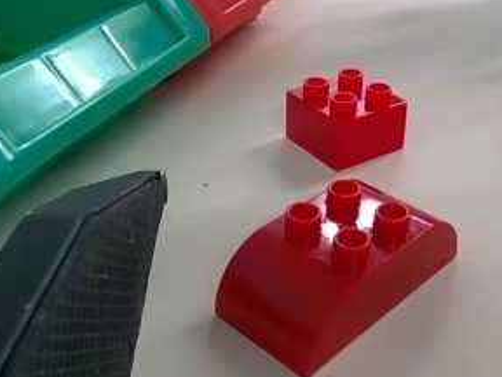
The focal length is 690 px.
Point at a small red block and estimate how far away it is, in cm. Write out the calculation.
Position in the image: (340, 259)
Opposite edges: (245, 334), (405, 204)
Apparent span = √((405 − 245)² + (334 − 204)²) = 206 px
Real span ≈ 5.2 cm
Depth = focal length × real span ÷ apparent span = 690 × 5.2 ÷ 206 = 17.4 cm
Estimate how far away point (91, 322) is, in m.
0.074
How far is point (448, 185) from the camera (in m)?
0.236
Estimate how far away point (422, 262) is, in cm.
18.4
